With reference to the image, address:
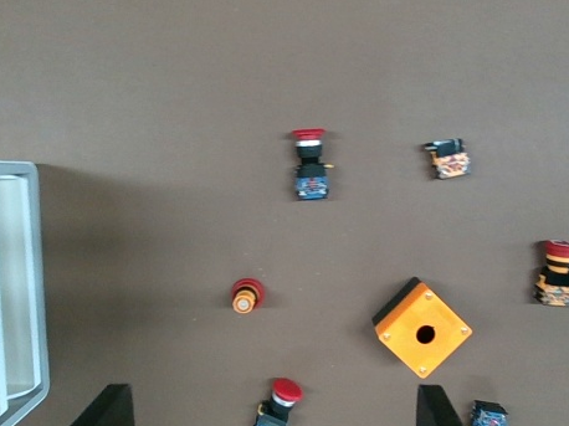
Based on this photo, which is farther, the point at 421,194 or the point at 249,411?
the point at 249,411

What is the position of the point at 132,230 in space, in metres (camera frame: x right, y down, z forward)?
(-0.178, 0.021, 0.578)

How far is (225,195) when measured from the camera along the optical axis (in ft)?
1.864

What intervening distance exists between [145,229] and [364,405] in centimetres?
34.4

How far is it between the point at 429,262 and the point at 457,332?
3.61 inches

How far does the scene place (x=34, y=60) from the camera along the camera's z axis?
0.563 m

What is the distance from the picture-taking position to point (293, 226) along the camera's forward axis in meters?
0.568

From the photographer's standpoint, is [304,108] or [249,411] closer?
[304,108]

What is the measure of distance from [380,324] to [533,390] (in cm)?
23.1

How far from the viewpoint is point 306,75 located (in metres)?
0.551

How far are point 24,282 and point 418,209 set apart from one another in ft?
1.511

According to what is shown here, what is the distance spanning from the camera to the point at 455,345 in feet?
1.679

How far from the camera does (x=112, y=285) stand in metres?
0.585

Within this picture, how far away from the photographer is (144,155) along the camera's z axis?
0.568 m

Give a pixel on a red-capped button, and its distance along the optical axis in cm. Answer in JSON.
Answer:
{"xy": [275, 414], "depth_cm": 57.0}

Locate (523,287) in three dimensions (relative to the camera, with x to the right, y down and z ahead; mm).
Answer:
(291, 91, 564)

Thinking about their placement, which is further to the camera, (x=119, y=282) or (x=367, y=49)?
(x=119, y=282)

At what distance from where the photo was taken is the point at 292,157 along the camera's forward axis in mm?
560
